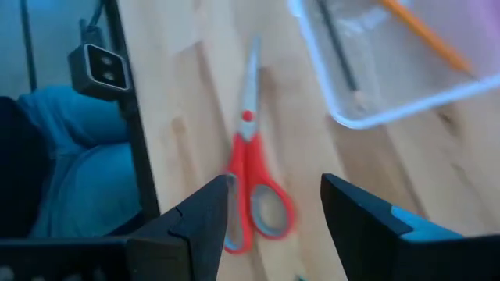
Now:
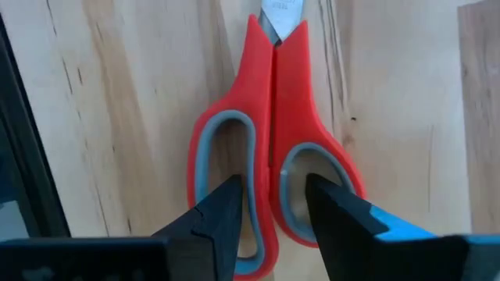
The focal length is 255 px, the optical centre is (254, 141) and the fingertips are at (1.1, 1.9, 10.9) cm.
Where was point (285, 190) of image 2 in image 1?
[255, 209]
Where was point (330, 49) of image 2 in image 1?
[273, 144]
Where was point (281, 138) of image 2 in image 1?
[251, 183]
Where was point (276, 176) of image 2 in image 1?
[249, 202]
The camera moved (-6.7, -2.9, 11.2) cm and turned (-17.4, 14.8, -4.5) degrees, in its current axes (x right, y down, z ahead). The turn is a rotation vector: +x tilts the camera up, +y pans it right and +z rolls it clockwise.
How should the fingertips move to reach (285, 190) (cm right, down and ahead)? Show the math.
In image 1: (255, 209)
Lens distortion: small
With the camera's turn undone = (255, 209) rotated by (17.4, -14.8, 4.5) degrees = (186, 128)
Parallax in x = 186 - 285 = -99 px
Pixels from centre = 186 - 254 = -68 px
Depth = (focal length * move right - pixels from centre * move ahead) / parallax = (255 * (-6.7) - (-68) * 11.2) / (-99) = (-1708.5 - (-761.6)) / (-99) = -946.9 / (-99) = 9.6 cm
Right of the camera = (x - centre x) * depth / focal length = (285 - 254) * 9.6 / 255 = 1.2 cm
Down from the camera = (y - centre y) * depth / focal length = (190 - 141) * 9.6 / 255 = 1.8 cm
From the fingertips = (right, down, depth) - fingertips = (1.2, 1.8, 9.6) - (1.1, 1.9, 10.9) = (0.1, -0.1, -1.3) cm
Would the fingertips close on that exact spot? yes
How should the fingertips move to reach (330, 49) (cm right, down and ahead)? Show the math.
In image 1: (273, 144)
Lens distortion: small
With the camera's turn undone = (273, 144) rotated by (17.4, -14.8, 4.5) degrees = (208, 62)
Parallax in x = 208 - 330 = -122 px
Pixels from centre = 208 - 254 = -46 px
Depth = (focal length * move right - pixels from centre * move ahead) / parallax = (255 * (-6.7) - (-46) * 11.2) / (-122) = (-1708.5 - (-515.2)) / (-122) = -1193.3 / (-122) = 9.8 cm
Right of the camera = (x - centre x) * depth / focal length = (330 - 254) * 9.8 / 255 = 2.9 cm
Down from the camera = (y - centre y) * depth / focal length = (49 - 141) * 9.8 / 255 = -3.5 cm
From the fingertips = (right, down, depth) - fingertips = (2.9, -3.5, 9.8) - (1.1, 1.9, 10.9) = (1.8, -5.4, -1.1) cm
Would the fingertips close on that exact spot? no
